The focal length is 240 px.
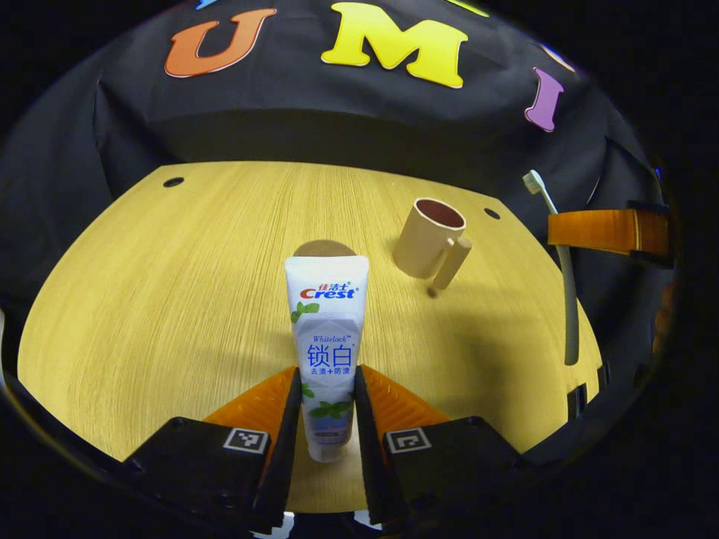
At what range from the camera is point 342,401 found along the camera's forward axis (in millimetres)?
121

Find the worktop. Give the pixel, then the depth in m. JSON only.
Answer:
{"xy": [154, 299], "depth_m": 0.207}

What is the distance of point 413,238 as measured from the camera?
29.6 centimetres

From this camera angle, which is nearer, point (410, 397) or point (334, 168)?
point (410, 397)

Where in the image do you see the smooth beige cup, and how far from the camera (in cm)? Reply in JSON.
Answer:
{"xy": [427, 239], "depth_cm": 28.3}

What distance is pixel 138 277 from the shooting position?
8.57 inches

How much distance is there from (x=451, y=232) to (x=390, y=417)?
0.239 metres

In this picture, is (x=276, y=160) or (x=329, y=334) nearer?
(x=329, y=334)

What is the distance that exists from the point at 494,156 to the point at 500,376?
651mm

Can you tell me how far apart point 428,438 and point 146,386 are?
0.825ft

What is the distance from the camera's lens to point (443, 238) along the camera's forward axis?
0.274 metres

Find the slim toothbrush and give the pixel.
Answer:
(571,313)

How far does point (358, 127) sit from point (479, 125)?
0.333m

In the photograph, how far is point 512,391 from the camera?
0.714 ft

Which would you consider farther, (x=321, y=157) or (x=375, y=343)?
(x=321, y=157)

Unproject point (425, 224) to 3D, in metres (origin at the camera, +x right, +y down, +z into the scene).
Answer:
(0.079, -0.061, 0.274)

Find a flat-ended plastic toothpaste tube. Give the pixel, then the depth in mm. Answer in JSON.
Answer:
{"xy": [326, 337], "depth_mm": 112}

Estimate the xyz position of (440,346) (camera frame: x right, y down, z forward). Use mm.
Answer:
(96, 99, 253)

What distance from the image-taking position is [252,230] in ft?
1.085

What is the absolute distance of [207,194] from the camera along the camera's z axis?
0.385 metres

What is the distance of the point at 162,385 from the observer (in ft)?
0.477
